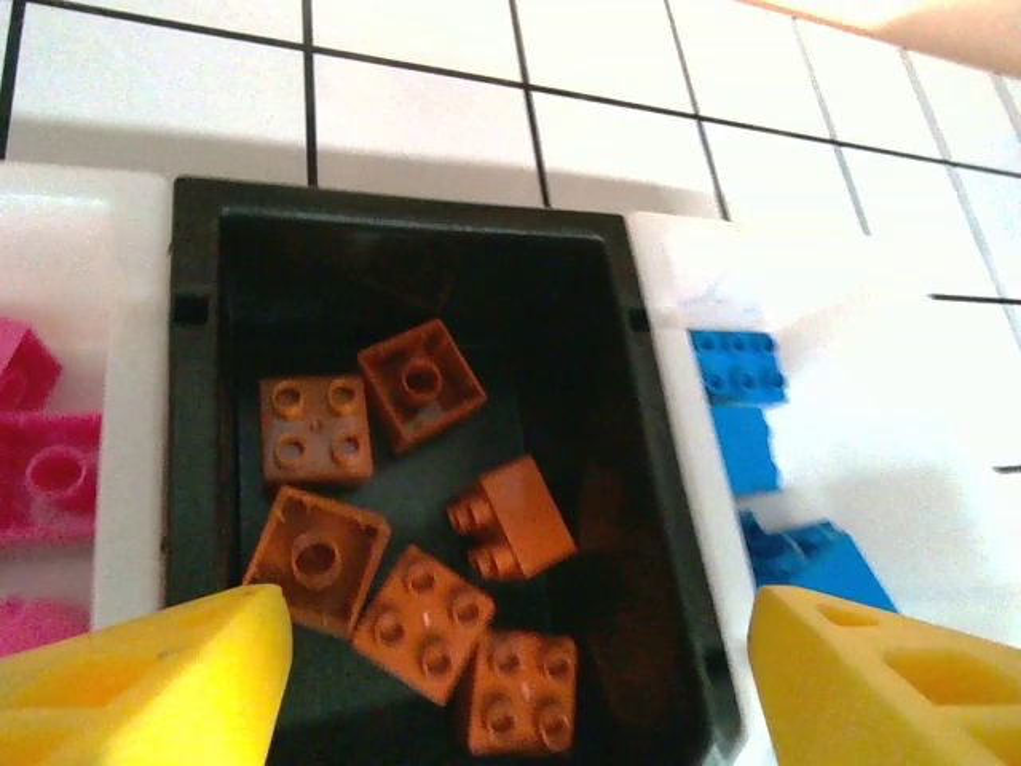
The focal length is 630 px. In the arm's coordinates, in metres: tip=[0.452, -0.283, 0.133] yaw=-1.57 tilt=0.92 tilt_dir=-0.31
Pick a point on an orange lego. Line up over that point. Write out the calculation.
Orange lego: at (420, 631)
Spot straight below the gripper: (386, 632)
Offset right in the picture ~ 0.010 m
Offset up in the picture ~ 0.001 m
Picture right, in the arm's axes = (cos(yaw), sin(yaw)) = (cos(-1.57), sin(-1.57)) = (0.001, -1.000)
Picture up, in the arm's axes = (-sin(yaw), cos(yaw)) = (1.000, 0.001)
Move = offset right * picture right + offset up * picture up = 0.010 * (0.001, -1.000) + 0.001 * (1.000, 0.001) = (0.001, -0.010) m
Goal = tip + move = (0.452, -0.283) + (0.001, -0.010) = (0.453, -0.293) m
Length of the move = sqrt(0.001**2 + (-0.010)**2) = 0.010 m
Lined up before the move (within 0.02 m)? 0.010 < 0.02, so yes
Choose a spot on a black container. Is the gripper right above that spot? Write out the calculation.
Black container: at (292, 278)
Spot straight below the gripper: (386, 632)
Offset right in the picture ~ -0.039 m
Offset up in the picture ~ 0.089 m
Picture right, in the arm's axes = (cos(yaw), sin(yaw)) = (cos(-1.57), sin(-1.57)) = (0.001, -1.000)
Picture up, in the arm's axes = (-sin(yaw), cos(yaw)) = (1.000, 0.001)
Move = offset right * picture right + offset up * picture up = -0.039 * (0.001, -1.000) + 0.089 * (1.000, 0.001) = (0.089, 0.039) m
Goal = tip + move = (0.452, -0.283) + (0.089, 0.039) = (0.541, -0.244) m
Length of the move = sqrt(0.089**2 + 0.039**2) = 0.097 m
Lined up (within 0.02 m)? 0.097 >= 0.02, so no
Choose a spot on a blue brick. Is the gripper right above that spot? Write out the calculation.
Blue brick: at (739, 366)
Spot straight below the gripper: (386, 632)
Offset right in the picture ~ 0.135 m
Offset up in the picture ~ 0.103 m
Picture right, in the arm's axes = (cos(yaw), sin(yaw)) = (cos(-1.57), sin(-1.57)) = (0.001, -1.000)
Picture up, in the arm's axes = (-sin(yaw), cos(yaw)) = (1.000, 0.001)
Move = offset right * picture right + offset up * picture up = 0.135 * (0.001, -1.000) + 0.103 * (1.000, 0.001) = (0.103, -0.135) m
Goal = tip + move = (0.452, -0.283) + (0.103, -0.135) = (0.555, -0.418) m
Length of the move = sqrt(0.103**2 + (-0.135)**2) = 0.170 m
Lined up (within 0.02 m)? 0.170 >= 0.02, so no
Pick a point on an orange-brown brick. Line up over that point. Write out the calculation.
Orange-brown brick: at (508, 511)
Spot straight below the gripper: (386, 632)
Offset right in the picture ~ 0.032 m
Offset up in the picture ~ 0.035 m
Picture right, in the arm's axes = (cos(yaw), sin(yaw)) = (cos(-1.57), sin(-1.57)) = (0.001, -1.000)
Picture up, in the arm's axes = (-sin(yaw), cos(yaw)) = (1.000, 0.001)
Move = offset right * picture right + offset up * picture up = 0.032 * (0.001, -1.000) + 0.035 * (1.000, 0.001) = (0.035, -0.032) m
Goal = tip + move = (0.452, -0.283) + (0.035, -0.032) = (0.487, -0.315) m
Length of the move = sqrt(0.035**2 + (-0.032)**2) = 0.047 m
Lined up before the move (within 0.02 m)? 0.047 >= 0.02, so no
